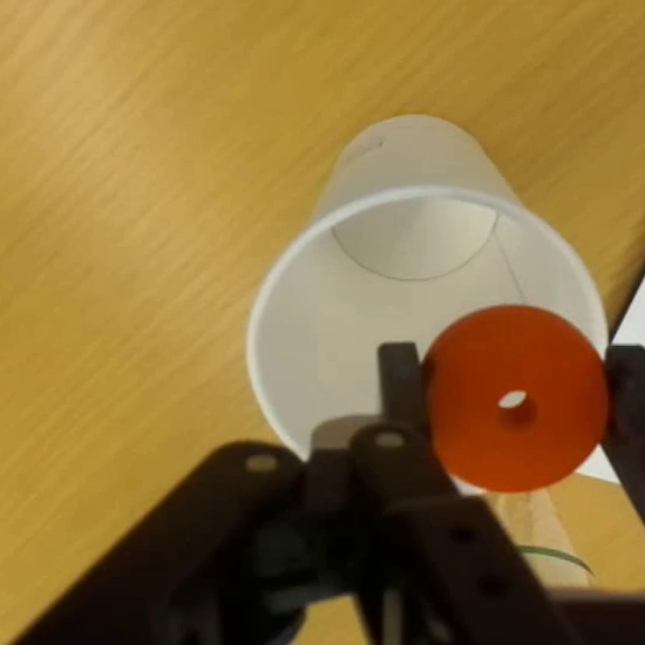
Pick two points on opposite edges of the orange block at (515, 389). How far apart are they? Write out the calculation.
Actual size ≈ 3.6 cm
Edges: (504, 305), (530, 490)
Apparent size = √((530 - 504)² + (490 - 305)²) = 187 px
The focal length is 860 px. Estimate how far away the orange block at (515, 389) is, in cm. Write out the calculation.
Depth = focal length · actual size / apparent size = 860 · 3.6 / 187 = 16.6 cm
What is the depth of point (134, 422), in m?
0.353
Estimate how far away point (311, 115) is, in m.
0.293
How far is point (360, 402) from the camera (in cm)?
25.1
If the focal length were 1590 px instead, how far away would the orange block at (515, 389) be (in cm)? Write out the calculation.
Depth = focal length · actual size / apparent size = 1590 · 3.6 / 187 = 30.6 cm
